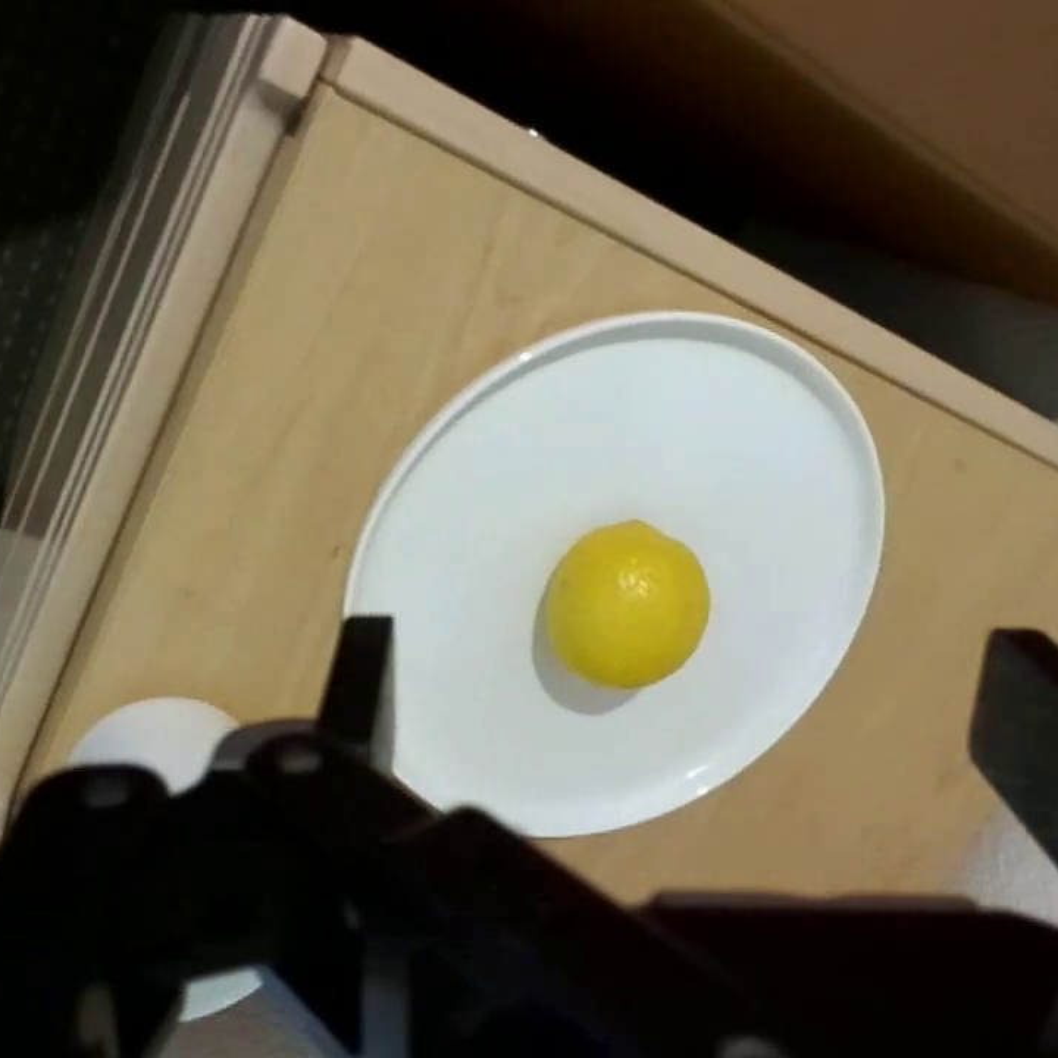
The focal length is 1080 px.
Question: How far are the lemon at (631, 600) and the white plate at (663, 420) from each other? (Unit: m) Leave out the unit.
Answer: 0.081

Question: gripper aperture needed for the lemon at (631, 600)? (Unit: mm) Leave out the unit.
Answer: 67

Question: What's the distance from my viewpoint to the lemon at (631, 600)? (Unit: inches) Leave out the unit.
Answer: 17.2

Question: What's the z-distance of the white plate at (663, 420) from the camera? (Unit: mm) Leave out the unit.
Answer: 461

